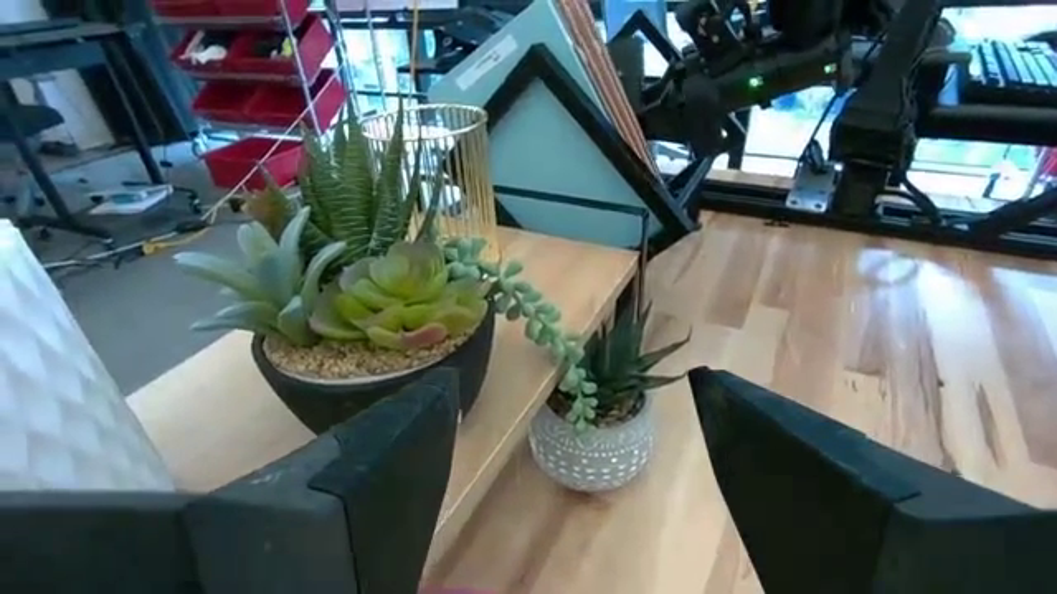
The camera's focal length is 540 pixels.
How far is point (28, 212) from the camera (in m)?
3.072
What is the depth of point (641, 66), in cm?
57.7
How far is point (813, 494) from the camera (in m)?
0.071
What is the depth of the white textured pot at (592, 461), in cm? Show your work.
Actual size ≈ 8.7 cm
Edge pixels: (532, 451), (653, 441)
Apparent size = √((653 − 532)² + (451 − 441)²) = 121 px
Distance from the camera = focal length × actual size / apparent size = 540 × 8.7 / 121 = 38.8 cm
